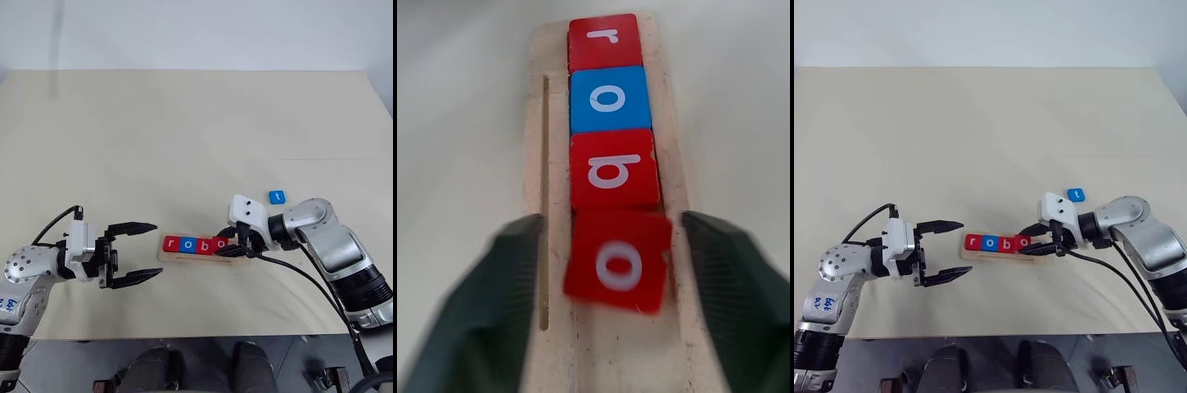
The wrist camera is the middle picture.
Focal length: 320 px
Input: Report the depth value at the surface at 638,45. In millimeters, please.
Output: Approximately 139 mm
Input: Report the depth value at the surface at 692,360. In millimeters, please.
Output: Approximately 97 mm
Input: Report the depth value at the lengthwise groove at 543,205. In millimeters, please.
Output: Approximately 119 mm
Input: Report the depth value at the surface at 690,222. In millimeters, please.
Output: Approximately 98 mm
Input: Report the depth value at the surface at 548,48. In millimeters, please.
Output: Approximately 150 mm
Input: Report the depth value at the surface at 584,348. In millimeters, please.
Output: Approximately 101 mm
